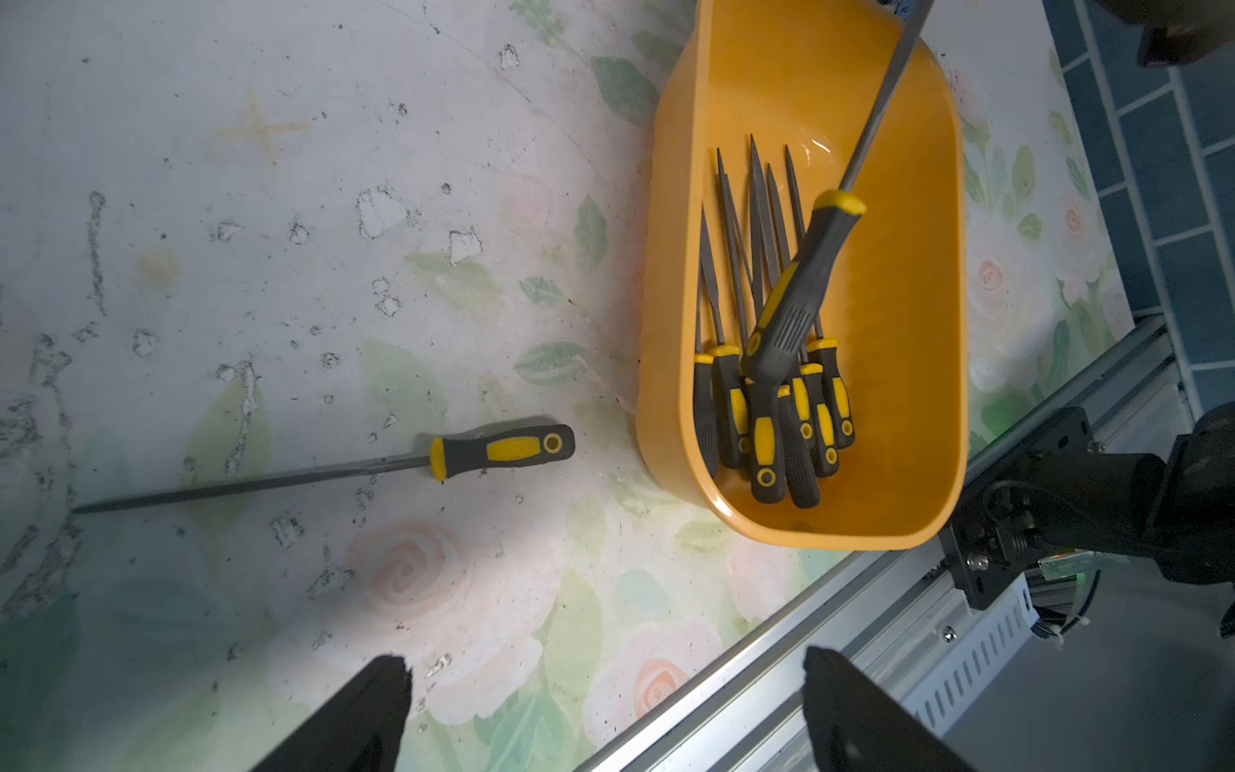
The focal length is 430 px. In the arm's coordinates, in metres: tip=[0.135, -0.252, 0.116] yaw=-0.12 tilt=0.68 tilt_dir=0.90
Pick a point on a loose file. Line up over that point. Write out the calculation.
Loose file: pixel (467, 455)
Going straight down, the gripper lands at: (514, 548)
Offset right in the picture ≈ -0.022 m
Offset up in the picture ≈ 0.040 m
Picture right, in the arm's axes = (cos(yaw), sin(yaw)) = (cos(-0.12), sin(-0.12)) = (0.993, -0.120)
Picture up, in the arm's axes = (-sin(yaw), cos(yaw)) = (0.120, 0.993)
Move = offset right × picture right + offset up × picture up = -0.022 × (0.993, -0.120) + 0.040 × (0.120, 0.993) = (-0.017, 0.042) m
New position = tip + move = (0.135, -0.252) + (-0.017, 0.042) = (0.118, -0.210) m
Distance to move = √((-0.017)² + 0.042²) = 0.045 m
Lined up before the move (within 0.02 m)? 0.045 ≥ 0.02, so no
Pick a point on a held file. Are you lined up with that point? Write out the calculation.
Held file: pixel (802, 293)
Going straight down, the gripper lands at: (514, 548)
Offset right in the picture ≈ 0.110 m
Offset up in the picture ≈ 0.104 m
Picture right, in the arm's axes = (cos(yaw), sin(yaw)) = (cos(-0.12), sin(-0.12)) = (0.993, -0.120)
Picture up, in the arm's axes = (-sin(yaw), cos(yaw)) = (0.120, 0.993)
Move = offset right × picture right + offset up × picture up = 0.110 × (0.993, -0.120) + 0.104 × (0.120, 0.993) = (0.122, 0.090) m
New position = tip + move = (0.135, -0.252) + (0.122, 0.090) = (0.257, -0.162) m
Distance to move = √(0.122² + 0.090²) = 0.152 m
Lined up (within 0.02 m)? 0.152 ≥ 0.02, so no
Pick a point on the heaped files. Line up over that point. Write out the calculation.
Heaped files: pixel (768, 414)
Going straight down, the gripper lands at: (514, 548)
Offset right in the picture ≈ 0.118 m
Offset up in the picture ≈ 0.058 m
Picture right, in the arm's axes = (cos(yaw), sin(yaw)) = (cos(-0.12), sin(-0.12)) = (0.993, -0.120)
Picture up, in the arm's axes = (-sin(yaw), cos(yaw)) = (0.120, 0.993)
Move = offset right × picture right + offset up × picture up = 0.118 × (0.993, -0.120) + 0.058 × (0.120, 0.993) = (0.124, 0.043) m
New position = tip + move = (0.135, -0.252) + (0.124, 0.043) = (0.259, -0.209) m
Distance to move = √(0.124² + 0.043²) = 0.131 m
Lined up before the move (within 0.02 m)? 0.131 ≥ 0.02, so no
